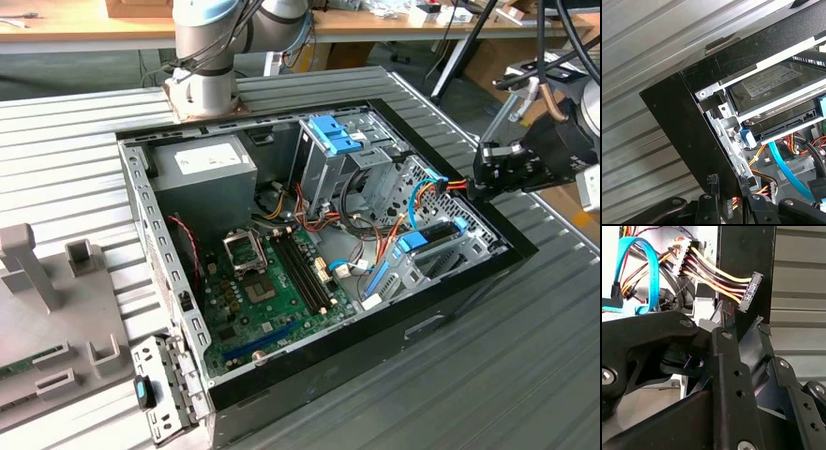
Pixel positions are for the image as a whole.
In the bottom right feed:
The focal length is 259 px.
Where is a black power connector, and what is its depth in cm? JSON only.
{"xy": [751, 288], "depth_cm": 15.0}
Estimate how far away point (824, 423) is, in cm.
11.1
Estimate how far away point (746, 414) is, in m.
0.08
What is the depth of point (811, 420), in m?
0.09
